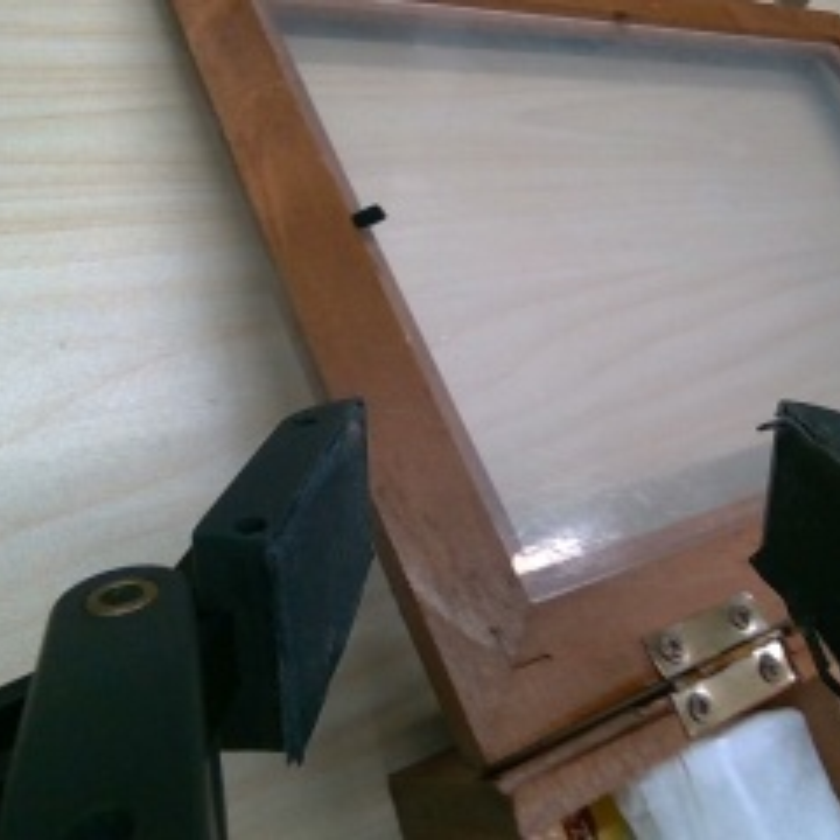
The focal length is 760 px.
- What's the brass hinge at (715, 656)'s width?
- 1.6 cm
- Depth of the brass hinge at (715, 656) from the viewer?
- 11.8 cm
